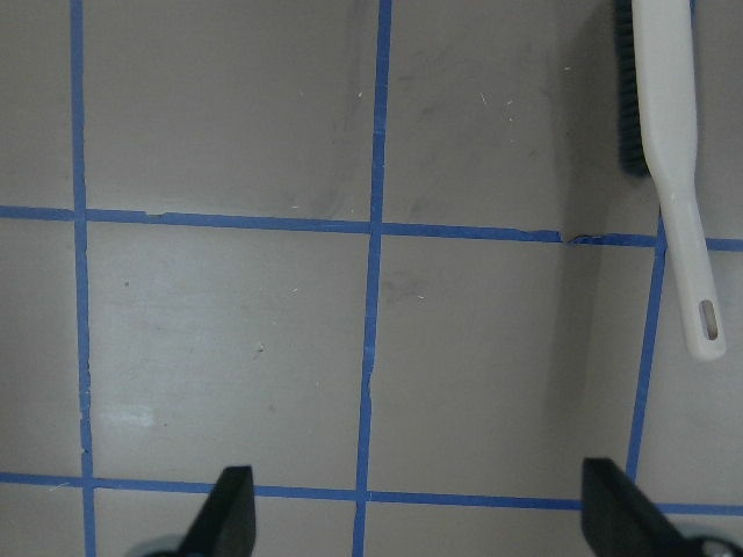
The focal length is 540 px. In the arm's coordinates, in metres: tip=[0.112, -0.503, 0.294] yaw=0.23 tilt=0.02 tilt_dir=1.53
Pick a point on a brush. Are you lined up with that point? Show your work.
Brush: pixel (651, 28)
Where the gripper would land: (389, 318)
Gap right in the picture ≈ 0.184 m
Gap up in the picture ≈ 0.211 m
Picture right, in the arm's axes = (cos(yaw), sin(yaw)) = (cos(0.23), sin(0.23)) = (0.974, 0.228)
Picture up, in the arm's axes = (-sin(yaw), cos(yaw)) = (-0.228, 0.974)
Move = gap right × picture right + gap up × picture up = 0.184 × (0.974, 0.228) + 0.211 × (-0.228, 0.974) = (0.131, 0.247) m
New position = tip + move = (0.112, -0.503) + (0.131, 0.247) = (0.243, -0.256) m
Distance to move = √(0.131² + 0.247²) = 0.280 m
Lined up (within 0.02 m)? 0.280 ≥ 0.02, so no
